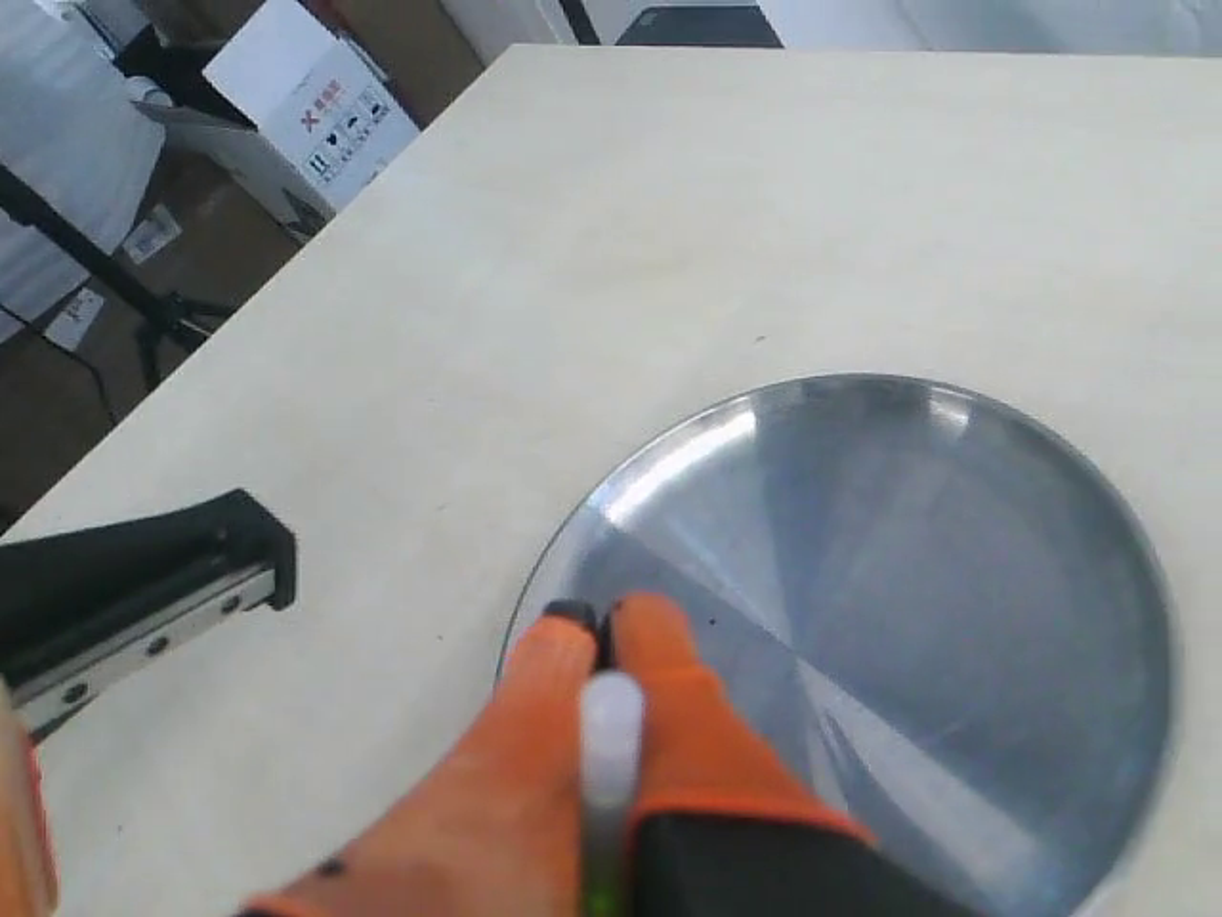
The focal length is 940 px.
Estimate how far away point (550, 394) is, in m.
0.539
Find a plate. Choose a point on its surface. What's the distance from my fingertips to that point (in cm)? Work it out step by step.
Where the fingertips would meet: at (604, 667), depth ~ 12.0 cm
Plate: at (955, 575), depth ~ 35.0 cm
Ahead = object depth - fingertip depth = 35.0 - 12.0 = 23.0 cm
Right of the fingertips ~ 12.9 cm
Down from the fingertips ~ 2.7 cm
Total distance = sqrt(ahead**2 + right**2 + down**2) = sqrt(23.0**2 + 12.9**2 + 2.7**2) = 26.5 cm
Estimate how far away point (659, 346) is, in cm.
52.0
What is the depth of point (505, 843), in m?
0.067
